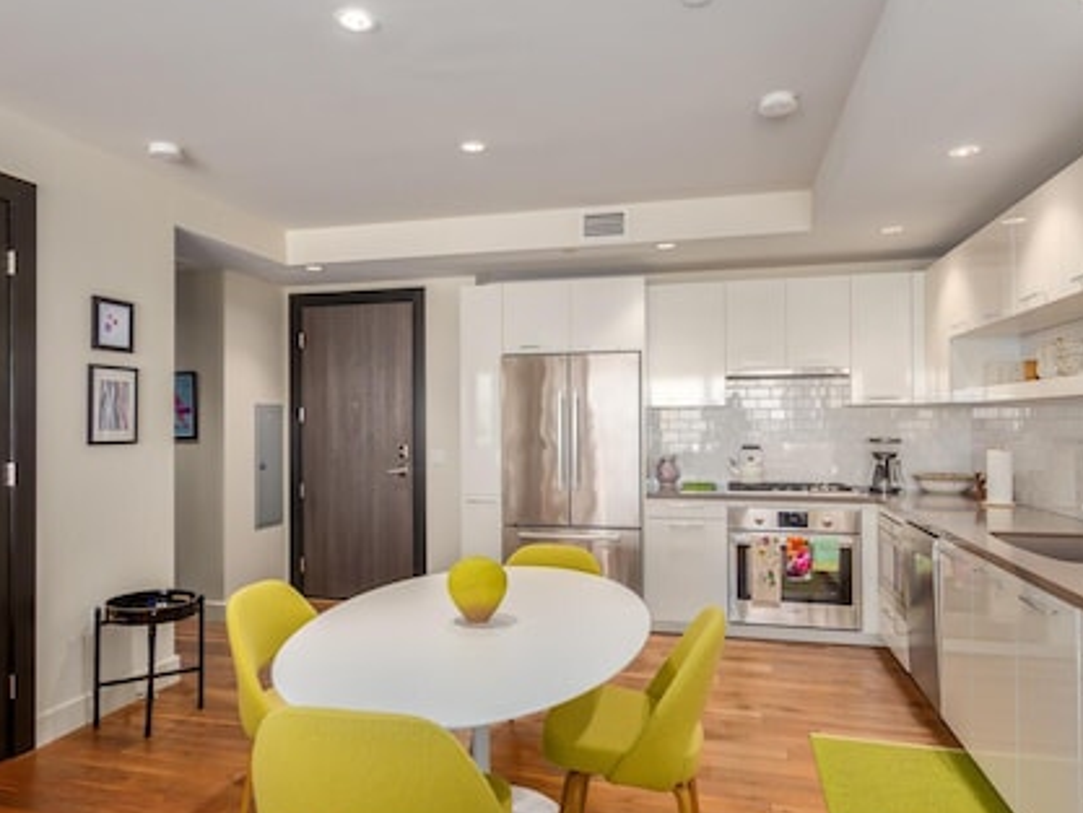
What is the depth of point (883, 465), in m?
5.051
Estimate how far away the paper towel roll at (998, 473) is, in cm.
422.7
